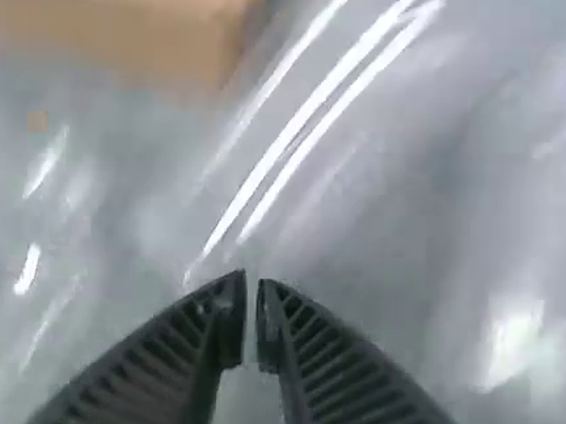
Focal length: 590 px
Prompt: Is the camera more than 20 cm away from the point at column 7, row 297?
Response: Nope.

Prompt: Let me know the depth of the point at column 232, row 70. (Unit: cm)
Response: 15.6

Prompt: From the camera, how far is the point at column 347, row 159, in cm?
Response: 15.7

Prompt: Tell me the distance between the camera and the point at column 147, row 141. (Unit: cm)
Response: 15.5

